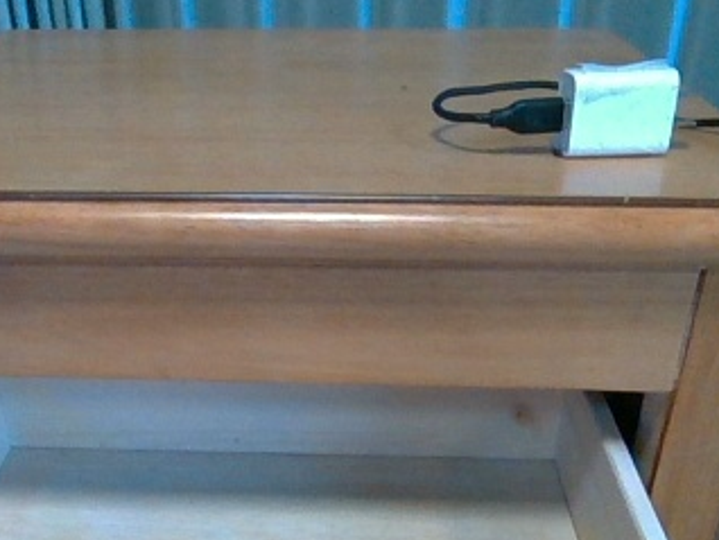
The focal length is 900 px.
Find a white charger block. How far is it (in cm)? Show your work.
Position in the image: (620, 105)
Edge pixels: (566, 107), (674, 107)
Size in the image = 674 - 566 = 108 px
Real size ≈ 4.9 cm
Distance = focal length * real size / size in the image = 900 * 4.9 / 108 = 40.8 cm
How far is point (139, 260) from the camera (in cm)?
37.5
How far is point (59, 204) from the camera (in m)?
0.368
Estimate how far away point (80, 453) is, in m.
0.547
